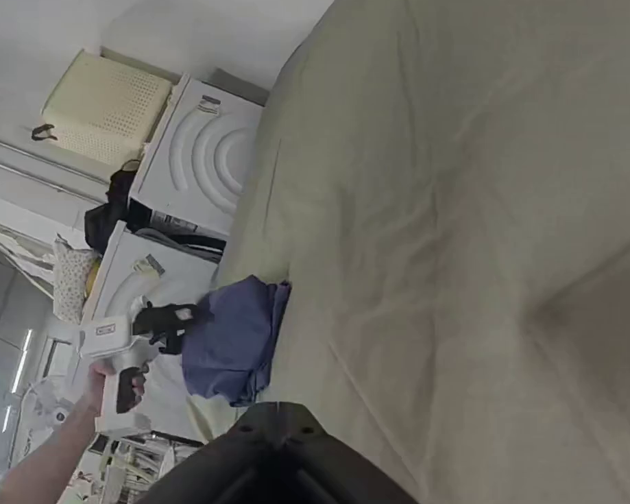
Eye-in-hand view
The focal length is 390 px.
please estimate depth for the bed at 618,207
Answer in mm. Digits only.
140
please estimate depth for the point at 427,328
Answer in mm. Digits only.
237
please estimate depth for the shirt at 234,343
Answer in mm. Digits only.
512
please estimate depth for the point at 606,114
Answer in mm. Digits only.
153
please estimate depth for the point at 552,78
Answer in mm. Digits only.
191
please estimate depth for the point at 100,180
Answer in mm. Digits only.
1902
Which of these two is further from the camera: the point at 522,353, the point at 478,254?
point at 478,254
